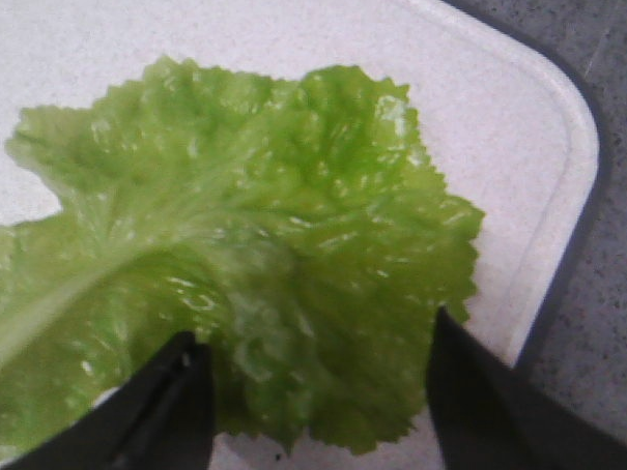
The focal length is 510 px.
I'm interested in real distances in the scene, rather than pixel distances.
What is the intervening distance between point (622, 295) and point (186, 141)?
0.146 meters

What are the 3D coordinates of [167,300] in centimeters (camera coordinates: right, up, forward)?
(-3.6, -1.6, 12.6)

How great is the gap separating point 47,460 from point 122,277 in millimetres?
62

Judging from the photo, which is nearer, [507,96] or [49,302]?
[49,302]

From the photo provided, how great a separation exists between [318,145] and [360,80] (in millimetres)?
28

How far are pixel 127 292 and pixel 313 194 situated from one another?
0.174 ft

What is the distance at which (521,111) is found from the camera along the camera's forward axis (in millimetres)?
176

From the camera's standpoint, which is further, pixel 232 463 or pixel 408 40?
pixel 408 40

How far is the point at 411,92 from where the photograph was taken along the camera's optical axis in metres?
0.173

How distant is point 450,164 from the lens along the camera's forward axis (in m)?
0.166

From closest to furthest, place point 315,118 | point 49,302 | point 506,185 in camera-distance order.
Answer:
point 49,302 < point 315,118 < point 506,185

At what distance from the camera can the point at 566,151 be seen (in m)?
0.173

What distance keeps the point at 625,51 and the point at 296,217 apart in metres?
0.158

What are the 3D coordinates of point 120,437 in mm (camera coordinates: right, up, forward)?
(-28, -29, 74)

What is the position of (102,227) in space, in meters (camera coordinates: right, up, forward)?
(-0.054, 0.002, 0.130)

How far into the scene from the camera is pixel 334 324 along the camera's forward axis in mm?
121

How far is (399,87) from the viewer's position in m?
0.158

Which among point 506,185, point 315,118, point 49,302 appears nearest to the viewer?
point 49,302

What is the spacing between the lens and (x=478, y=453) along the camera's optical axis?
9.3cm

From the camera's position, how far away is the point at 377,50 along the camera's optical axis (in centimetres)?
17.6

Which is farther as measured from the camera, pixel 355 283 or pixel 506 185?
pixel 506 185

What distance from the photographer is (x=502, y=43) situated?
0.184 m

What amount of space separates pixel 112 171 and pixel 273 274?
2.14 inches
